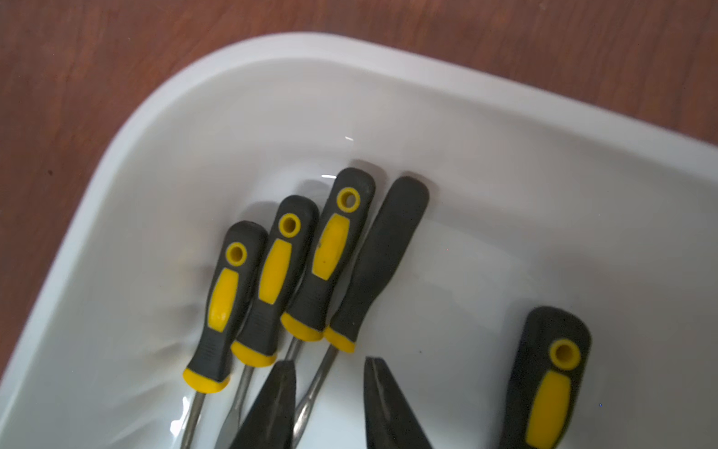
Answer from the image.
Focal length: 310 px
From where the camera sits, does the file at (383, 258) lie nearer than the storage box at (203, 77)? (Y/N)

N

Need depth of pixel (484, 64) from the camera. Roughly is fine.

13 cm

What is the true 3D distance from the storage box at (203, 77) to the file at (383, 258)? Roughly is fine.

7 cm

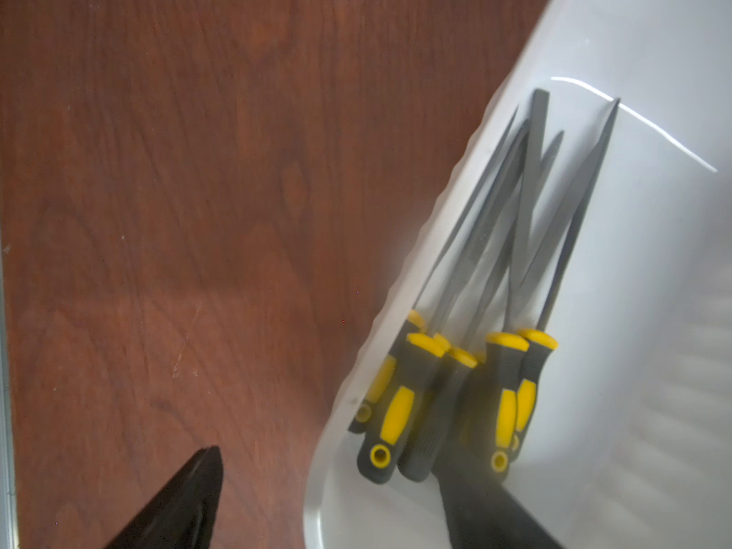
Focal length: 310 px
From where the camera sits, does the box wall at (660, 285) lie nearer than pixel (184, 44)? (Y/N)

N

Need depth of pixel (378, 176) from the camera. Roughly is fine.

16 cm

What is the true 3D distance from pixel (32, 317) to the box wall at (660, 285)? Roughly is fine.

34 cm

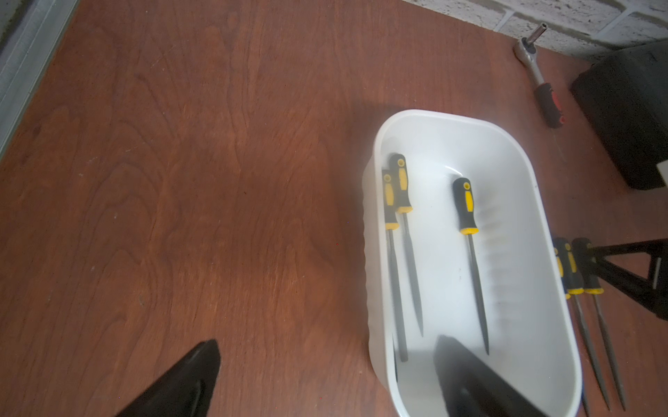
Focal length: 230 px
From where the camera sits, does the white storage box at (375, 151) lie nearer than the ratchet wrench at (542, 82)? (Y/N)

Y

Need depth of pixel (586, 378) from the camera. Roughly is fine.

26 cm

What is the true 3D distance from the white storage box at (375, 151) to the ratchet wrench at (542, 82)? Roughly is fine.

35 cm

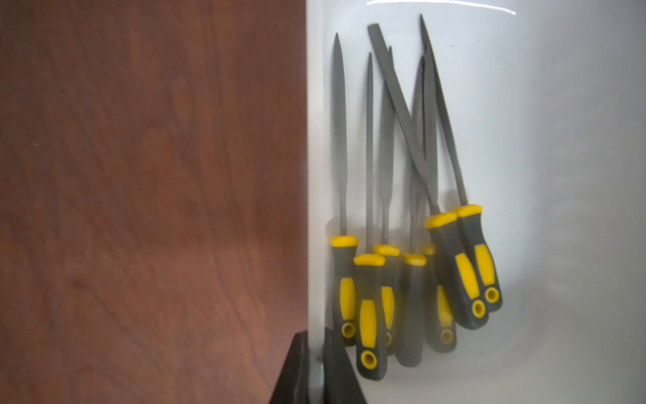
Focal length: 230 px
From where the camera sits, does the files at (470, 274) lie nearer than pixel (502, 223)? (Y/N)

Y

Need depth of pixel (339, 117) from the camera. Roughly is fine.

15 cm

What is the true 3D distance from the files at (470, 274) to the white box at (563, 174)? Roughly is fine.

9 cm

